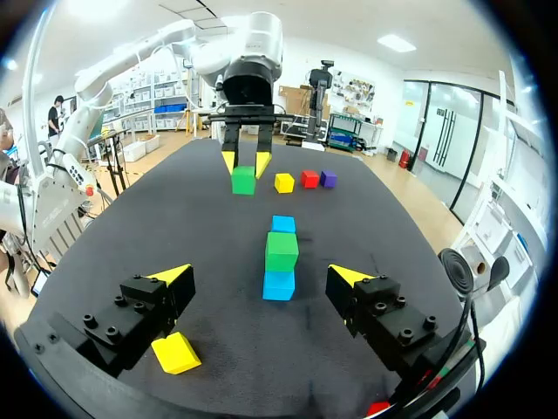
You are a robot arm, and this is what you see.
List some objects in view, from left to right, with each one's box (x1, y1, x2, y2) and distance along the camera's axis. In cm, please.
- white storage bin: [123, 141, 146, 162]; 228.0 cm
- white storage bin: [144, 135, 160, 153]; 272.4 cm
- blue cube: [262, 271, 295, 301]; 17.1 cm
- blue cube: [271, 216, 296, 233]; 25.1 cm
- yellow cube: [275, 173, 295, 194]; 37.2 cm
- cardboard box: [279, 86, 330, 120]; 348.1 cm
- red cube: [301, 170, 320, 189]; 40.2 cm
- purple cube: [320, 170, 337, 189]; 41.5 cm
- red fire extinguisher: [398, 149, 411, 168]; 344.8 cm

